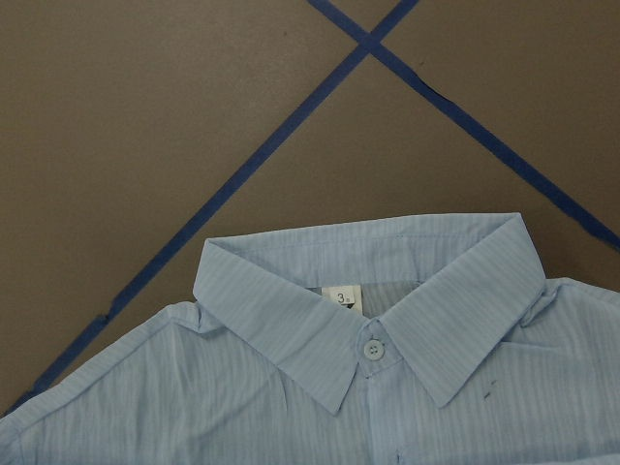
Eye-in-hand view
the depth at point (x=546, y=431)? Round it.
Answer:
Estimated at 26cm.
Could you estimate how far point (x=213, y=277) is from the camera? Round it.
Answer:
29cm or so.
What distance separates point (x=187, y=265) from the camera? Round it.
Answer:
I'd estimate 30cm.
is the camera less than 35cm away from point (x=408, y=336)
(Y/N)
Answer:
Y.
Range to point (x=85, y=389)? Round it.
Answer:
I'd estimate 30cm.
Camera-to-point (x=493, y=412) range? Round it.
Answer:
26cm or so.
Could you estimate how far point (x=336, y=384) is from the camera? Round it.
Answer:
28cm from the camera.
